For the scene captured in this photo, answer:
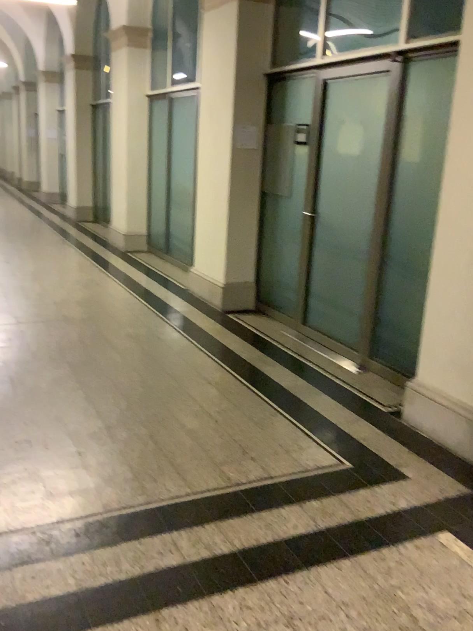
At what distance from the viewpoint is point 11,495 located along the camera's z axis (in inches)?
109

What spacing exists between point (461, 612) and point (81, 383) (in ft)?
8.74

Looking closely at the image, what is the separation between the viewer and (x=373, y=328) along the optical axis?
4.51 meters

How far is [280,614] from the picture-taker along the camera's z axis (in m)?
2.13

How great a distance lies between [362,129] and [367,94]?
0.24m

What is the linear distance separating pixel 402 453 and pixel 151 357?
2.08 meters

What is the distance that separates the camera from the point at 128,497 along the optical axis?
2.79 metres

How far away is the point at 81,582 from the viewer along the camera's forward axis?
2246mm

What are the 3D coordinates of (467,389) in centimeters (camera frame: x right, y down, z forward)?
(120, 39, 329)

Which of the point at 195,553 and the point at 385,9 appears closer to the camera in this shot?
the point at 195,553

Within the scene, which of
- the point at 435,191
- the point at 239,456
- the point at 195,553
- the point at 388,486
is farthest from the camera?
the point at 435,191

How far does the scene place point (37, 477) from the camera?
2.92 m

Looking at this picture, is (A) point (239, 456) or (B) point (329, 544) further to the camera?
(A) point (239, 456)

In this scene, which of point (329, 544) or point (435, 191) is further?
point (435, 191)

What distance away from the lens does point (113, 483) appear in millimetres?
2905

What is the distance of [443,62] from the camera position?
12.1ft

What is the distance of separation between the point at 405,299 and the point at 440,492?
1613 millimetres

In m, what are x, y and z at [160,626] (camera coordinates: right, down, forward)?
(-0.25, 1.01, 2.06)

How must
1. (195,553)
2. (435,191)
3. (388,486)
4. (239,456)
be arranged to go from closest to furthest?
(195,553) → (388,486) → (239,456) → (435,191)

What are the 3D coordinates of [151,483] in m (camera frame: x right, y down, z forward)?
(-0.39, 0.78, 2.92)

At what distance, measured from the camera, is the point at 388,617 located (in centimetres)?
214

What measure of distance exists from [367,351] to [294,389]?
0.73 m

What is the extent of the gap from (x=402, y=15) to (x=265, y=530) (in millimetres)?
3105
